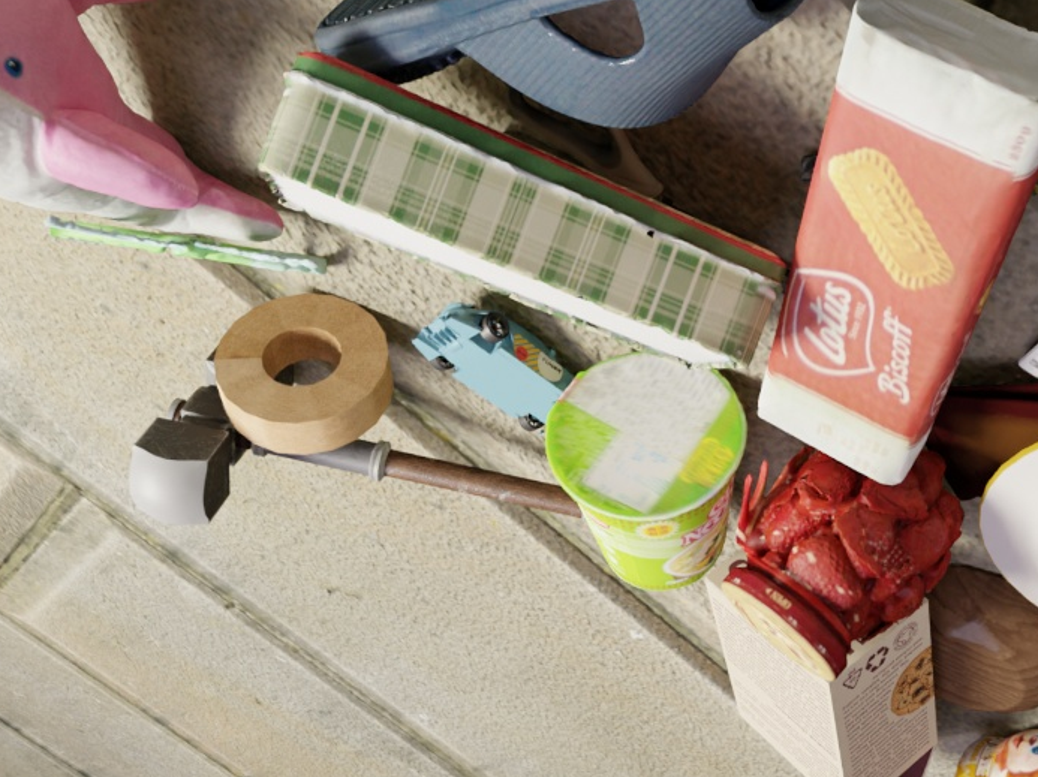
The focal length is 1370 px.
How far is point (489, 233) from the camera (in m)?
0.54
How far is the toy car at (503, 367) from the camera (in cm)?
73.2
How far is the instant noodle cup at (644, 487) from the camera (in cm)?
71.2
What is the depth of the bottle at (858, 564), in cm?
65.0
